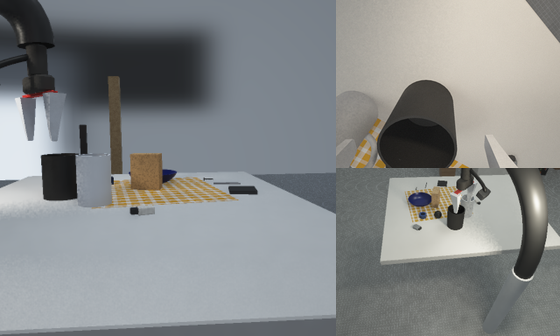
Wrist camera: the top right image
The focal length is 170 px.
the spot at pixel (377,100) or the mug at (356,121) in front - the mug at (356,121)
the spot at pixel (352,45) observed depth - 24 centimeters
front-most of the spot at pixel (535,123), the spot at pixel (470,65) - the spot at pixel (470,65)
